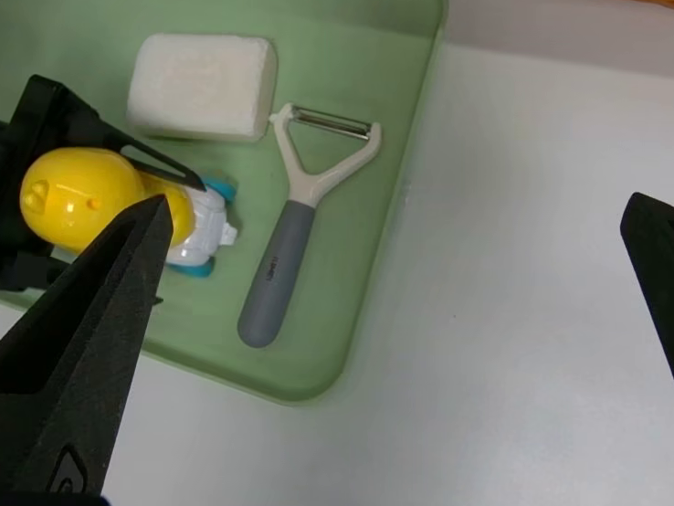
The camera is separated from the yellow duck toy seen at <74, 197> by 10.3 inches.
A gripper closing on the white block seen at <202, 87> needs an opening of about 2.4 inches.
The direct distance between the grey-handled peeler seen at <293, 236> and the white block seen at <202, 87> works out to 4.1 inches.
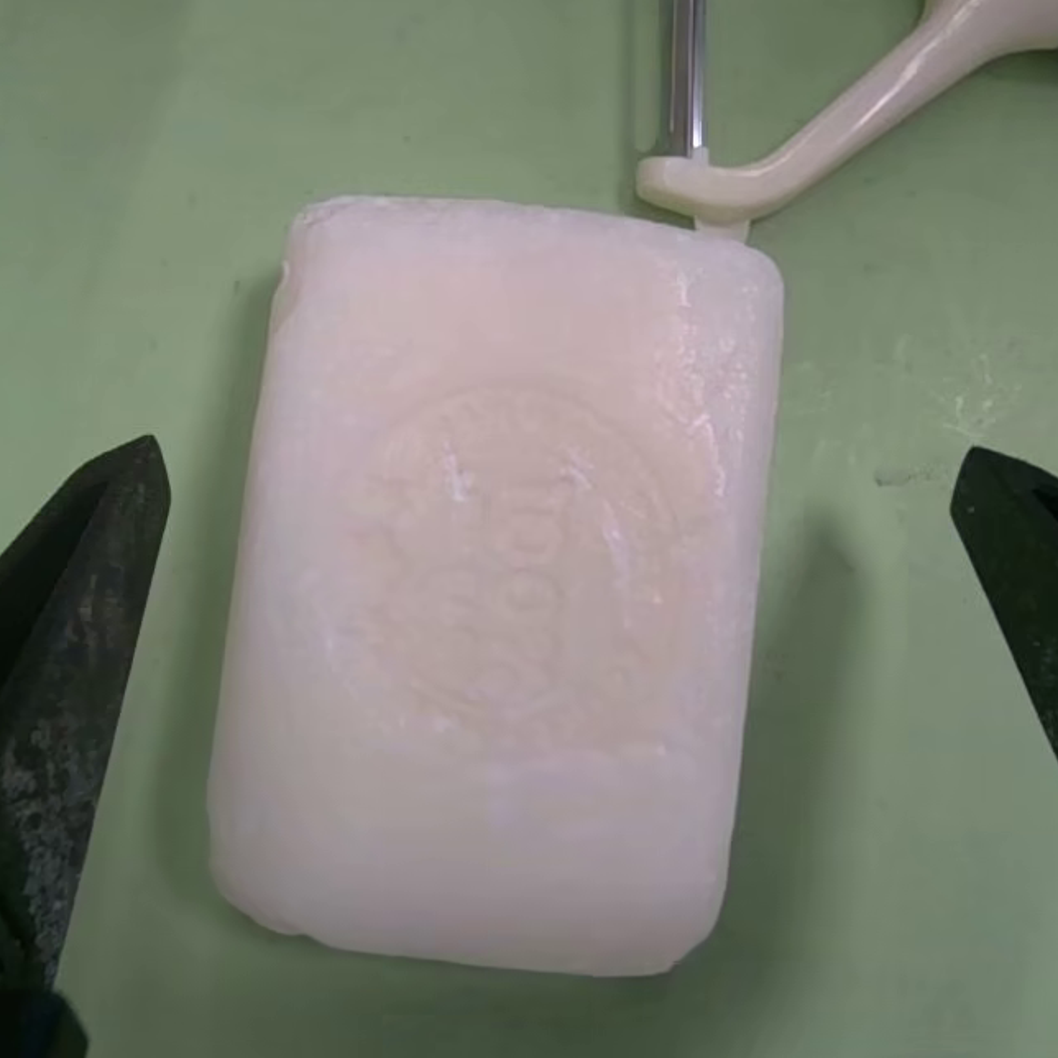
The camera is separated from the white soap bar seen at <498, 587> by 4.6 inches.
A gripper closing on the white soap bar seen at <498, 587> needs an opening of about 2.3 inches.
